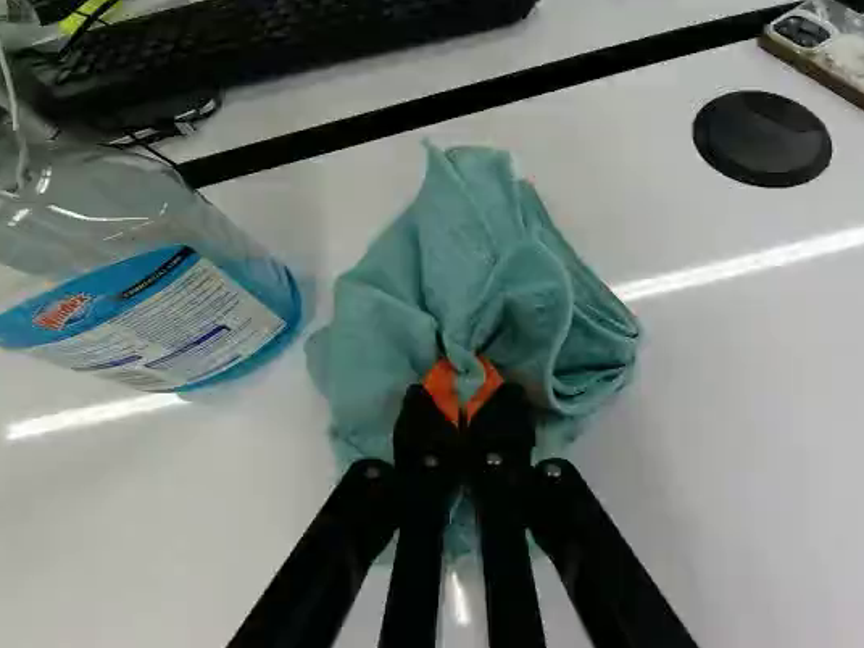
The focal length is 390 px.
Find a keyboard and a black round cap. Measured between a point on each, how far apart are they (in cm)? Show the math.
Keyboard: at (286, 36), depth ≈ 32.3 cm
Black round cap: at (760, 139), depth ≈ 26.7 cm
Offset in the image plane ≈ 37.4 cm
Depth offset = 32.3 − 26.7 = 5.6 cm
Total distance = √(offset in the image plane² + depth offset²) = √(37.4² + 5.6²) = 37.8 cm
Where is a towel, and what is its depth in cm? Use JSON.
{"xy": [471, 252], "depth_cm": 15.8}
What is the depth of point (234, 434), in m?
0.226
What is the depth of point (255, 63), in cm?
33.1
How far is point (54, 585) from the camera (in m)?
0.201
